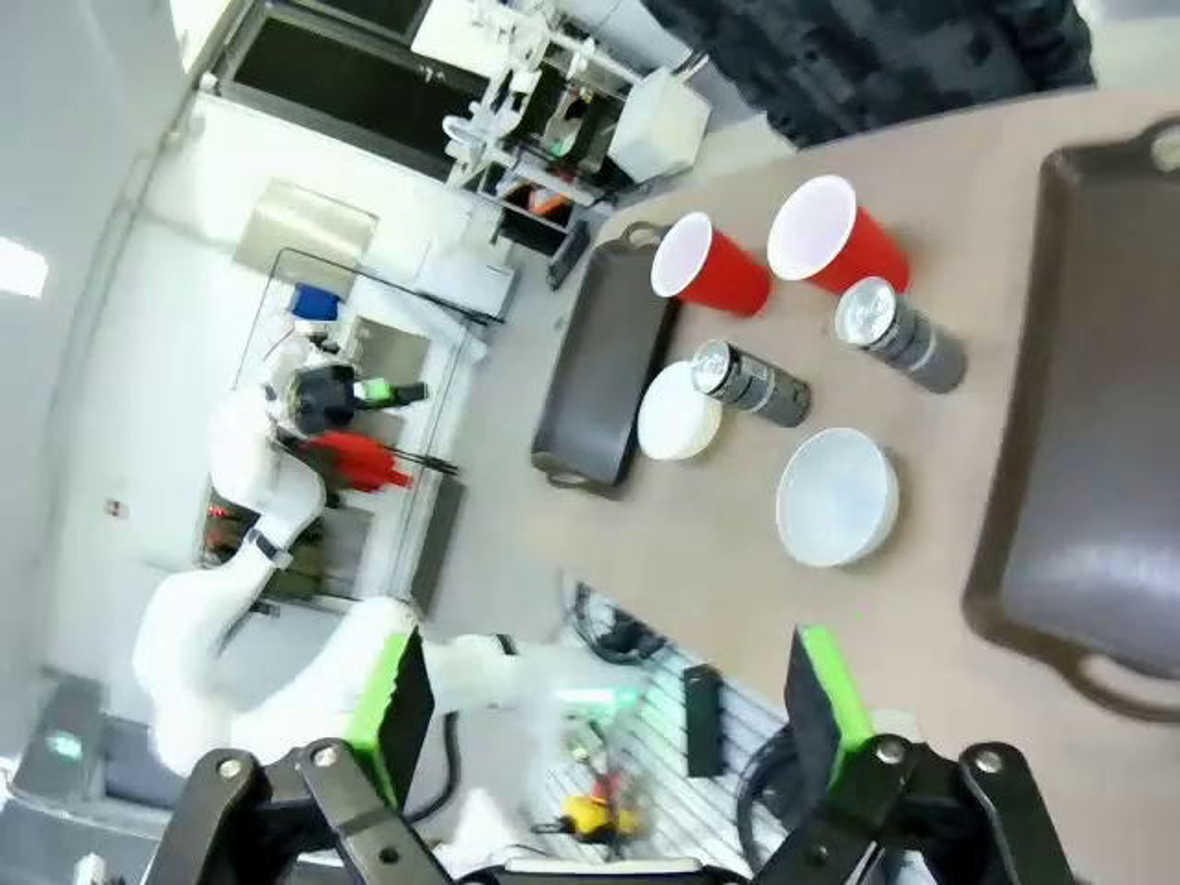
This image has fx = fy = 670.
> In standard image coordinates, is the x value of the dark brown tray at column 1079, row 552 greater than half the image width?
Yes
> After a horizontal flip (left swapped with right), which half of the image would the dark brown tray at column 1079, row 552 be in, left or right?
Left
